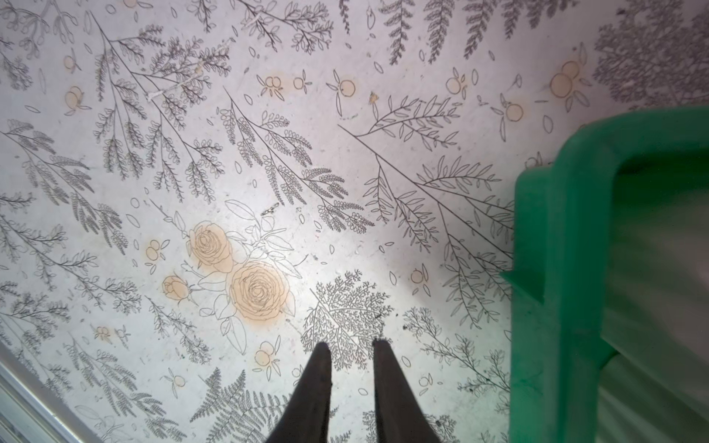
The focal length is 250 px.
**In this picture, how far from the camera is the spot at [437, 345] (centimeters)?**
15.4 centimeters.

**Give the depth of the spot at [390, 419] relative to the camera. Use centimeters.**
6.2 centimeters.

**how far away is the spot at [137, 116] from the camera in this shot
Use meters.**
0.152 meters.

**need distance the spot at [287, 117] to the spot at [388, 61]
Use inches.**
2.4 inches.

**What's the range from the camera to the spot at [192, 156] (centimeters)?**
15.2 centimeters.

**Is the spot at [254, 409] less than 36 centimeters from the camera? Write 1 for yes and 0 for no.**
1

